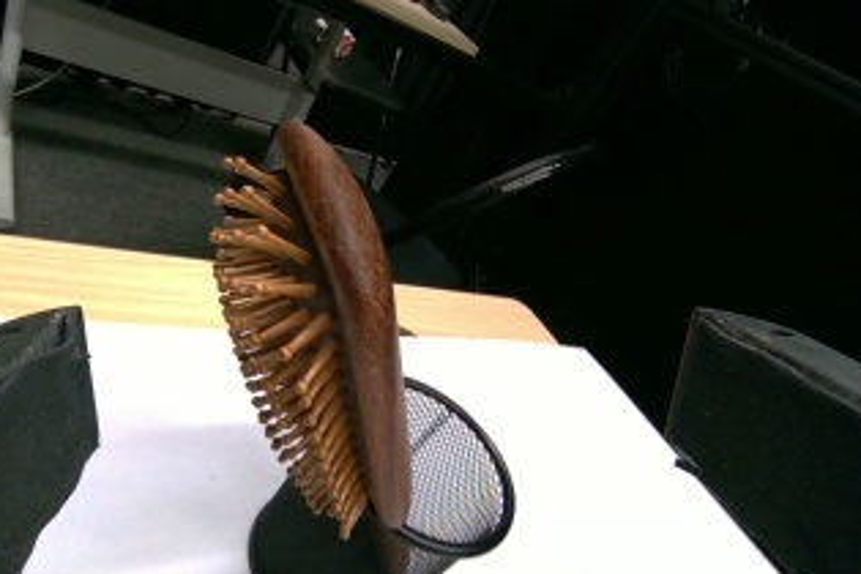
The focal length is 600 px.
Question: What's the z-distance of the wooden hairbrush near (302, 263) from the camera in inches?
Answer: 5

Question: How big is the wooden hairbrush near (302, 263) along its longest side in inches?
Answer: 4

